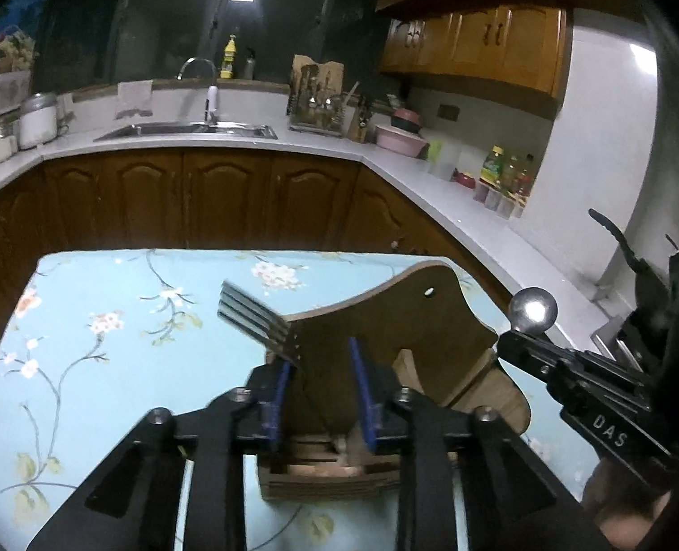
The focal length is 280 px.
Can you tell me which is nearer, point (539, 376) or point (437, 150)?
point (539, 376)

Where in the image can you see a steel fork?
[252, 313]

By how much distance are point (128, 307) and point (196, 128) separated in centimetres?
115.1

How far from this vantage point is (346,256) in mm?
465

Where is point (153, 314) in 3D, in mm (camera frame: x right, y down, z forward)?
(-213, 46, 265)

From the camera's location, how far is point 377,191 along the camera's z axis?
0.973 metres

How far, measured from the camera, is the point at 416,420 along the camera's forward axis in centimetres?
6.8

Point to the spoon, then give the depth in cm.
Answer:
(533, 313), 13.9 cm

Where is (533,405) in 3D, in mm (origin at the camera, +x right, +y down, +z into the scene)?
(271, 178, 281)

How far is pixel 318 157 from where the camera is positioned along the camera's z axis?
1.025 metres

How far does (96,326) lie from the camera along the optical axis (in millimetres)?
220

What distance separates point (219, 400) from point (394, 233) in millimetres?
850

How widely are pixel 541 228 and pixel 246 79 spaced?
1525mm

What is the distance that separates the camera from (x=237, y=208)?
1049 mm

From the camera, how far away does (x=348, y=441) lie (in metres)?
0.188

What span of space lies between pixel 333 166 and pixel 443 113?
2.708ft

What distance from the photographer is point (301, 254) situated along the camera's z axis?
0.442m

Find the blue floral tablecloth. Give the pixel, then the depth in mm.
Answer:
(108, 382), 181 mm

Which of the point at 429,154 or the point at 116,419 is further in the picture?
the point at 429,154

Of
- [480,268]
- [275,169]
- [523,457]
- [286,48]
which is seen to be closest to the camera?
[523,457]

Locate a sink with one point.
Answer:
(183, 129)

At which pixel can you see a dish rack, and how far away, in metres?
[315, 109], 1.201 metres

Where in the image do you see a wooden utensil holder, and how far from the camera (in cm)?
[423,320], 13.6 cm
